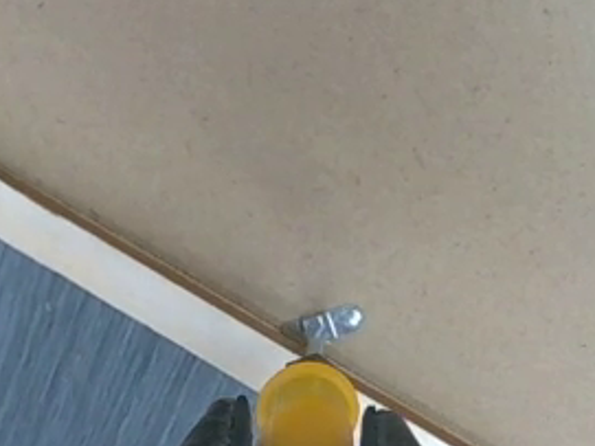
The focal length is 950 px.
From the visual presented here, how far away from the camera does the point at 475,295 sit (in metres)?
0.236

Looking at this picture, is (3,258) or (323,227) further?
(3,258)

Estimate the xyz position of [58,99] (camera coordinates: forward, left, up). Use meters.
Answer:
(0.248, 0.061, 0.031)

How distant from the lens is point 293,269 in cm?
24.4

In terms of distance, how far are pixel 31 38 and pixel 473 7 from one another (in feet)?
0.361

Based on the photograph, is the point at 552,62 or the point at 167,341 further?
the point at 167,341

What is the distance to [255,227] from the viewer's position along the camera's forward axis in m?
0.244

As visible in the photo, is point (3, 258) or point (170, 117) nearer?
point (170, 117)

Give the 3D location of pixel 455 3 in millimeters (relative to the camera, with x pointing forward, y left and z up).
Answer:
(225, -37, 50)

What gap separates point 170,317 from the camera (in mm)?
246

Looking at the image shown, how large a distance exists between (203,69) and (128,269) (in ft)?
0.177

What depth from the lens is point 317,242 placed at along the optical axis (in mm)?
242

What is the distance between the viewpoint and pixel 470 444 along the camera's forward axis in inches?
9.57

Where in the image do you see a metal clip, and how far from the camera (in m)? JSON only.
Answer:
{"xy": [330, 324], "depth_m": 0.243}

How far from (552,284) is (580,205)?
20 mm

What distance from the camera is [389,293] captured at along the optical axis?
24.0 centimetres

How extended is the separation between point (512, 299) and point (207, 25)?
101 mm

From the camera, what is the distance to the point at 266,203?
0.242 metres
